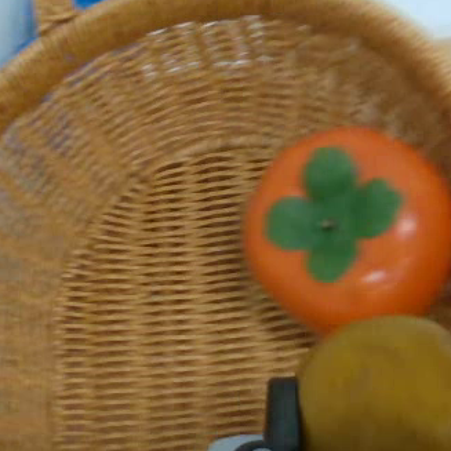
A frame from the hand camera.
the green leaf at pixel (331, 171) width (real): 2.0 cm
